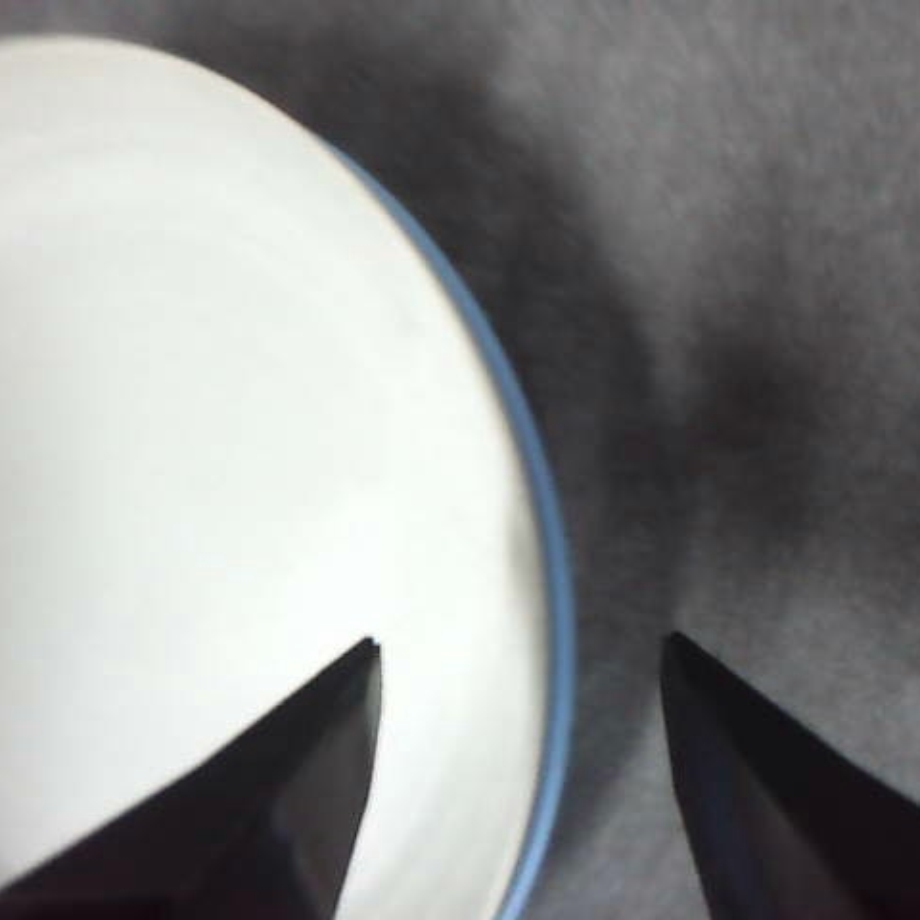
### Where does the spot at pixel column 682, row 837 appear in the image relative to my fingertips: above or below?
below

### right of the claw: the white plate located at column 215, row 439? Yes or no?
no

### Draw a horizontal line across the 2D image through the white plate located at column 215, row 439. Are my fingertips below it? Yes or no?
yes

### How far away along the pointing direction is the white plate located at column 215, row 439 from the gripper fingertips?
2.5 in

